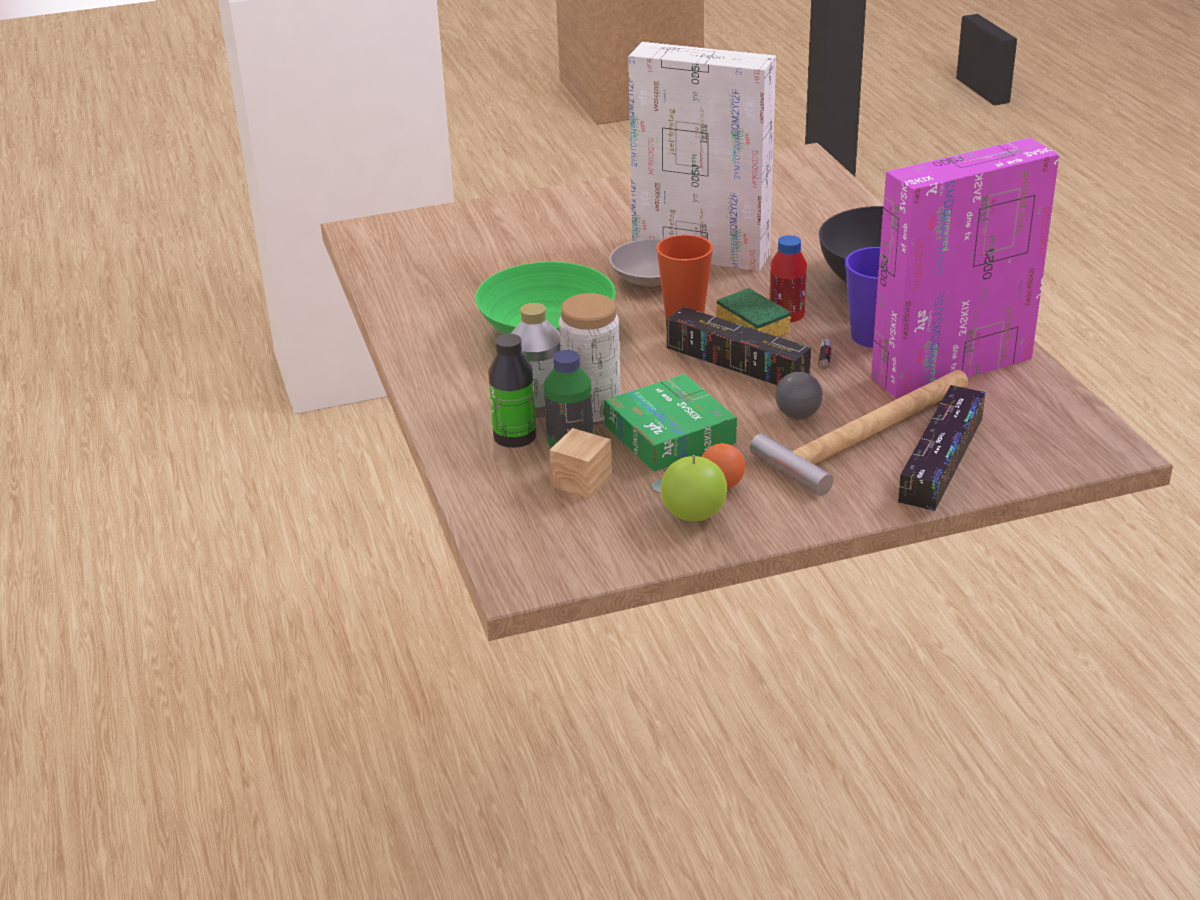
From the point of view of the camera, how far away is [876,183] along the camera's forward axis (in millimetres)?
4560

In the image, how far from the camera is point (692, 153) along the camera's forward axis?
7.346ft

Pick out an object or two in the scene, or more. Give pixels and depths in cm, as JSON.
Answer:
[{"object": "box", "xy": [669, 421], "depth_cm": 192.1}]

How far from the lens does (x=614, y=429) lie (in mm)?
1963

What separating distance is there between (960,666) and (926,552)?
330 mm

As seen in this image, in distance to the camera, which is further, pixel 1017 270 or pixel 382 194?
pixel 382 194

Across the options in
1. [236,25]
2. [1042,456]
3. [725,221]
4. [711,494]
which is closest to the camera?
[711,494]

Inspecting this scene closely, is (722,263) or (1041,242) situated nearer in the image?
(1041,242)

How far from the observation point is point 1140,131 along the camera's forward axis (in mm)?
4801

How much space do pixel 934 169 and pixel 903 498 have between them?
38.7 cm

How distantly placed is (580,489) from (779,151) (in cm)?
98.6

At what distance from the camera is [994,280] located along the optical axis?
1.988 meters

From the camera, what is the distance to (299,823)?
2638 mm

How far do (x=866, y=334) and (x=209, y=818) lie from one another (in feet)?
4.373

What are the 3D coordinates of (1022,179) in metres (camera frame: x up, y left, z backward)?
(0.315, -0.492, -1.925)

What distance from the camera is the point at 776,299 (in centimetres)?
216.9

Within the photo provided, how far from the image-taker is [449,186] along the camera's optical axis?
11.410 feet

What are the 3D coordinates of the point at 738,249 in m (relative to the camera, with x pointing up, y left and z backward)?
(0.278, -0.192, -2.293)
